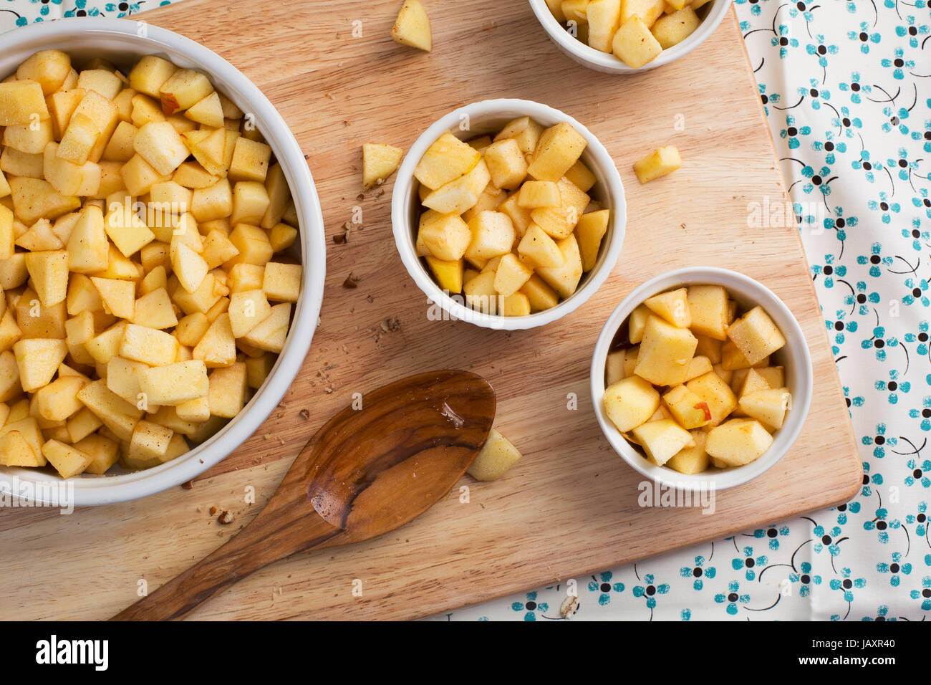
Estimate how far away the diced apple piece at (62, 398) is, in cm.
50.7
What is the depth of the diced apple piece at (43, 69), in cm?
51.5
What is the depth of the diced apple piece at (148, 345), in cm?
50.1
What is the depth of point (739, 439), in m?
0.515
